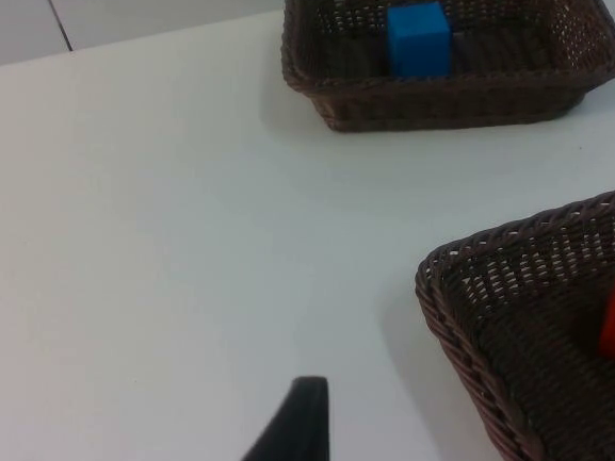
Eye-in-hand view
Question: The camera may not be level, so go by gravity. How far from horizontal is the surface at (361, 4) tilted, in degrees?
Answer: 70°

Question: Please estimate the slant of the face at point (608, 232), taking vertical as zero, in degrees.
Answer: 19°

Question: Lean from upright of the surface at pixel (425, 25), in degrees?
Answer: 89°

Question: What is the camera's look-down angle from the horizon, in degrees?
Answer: 48°

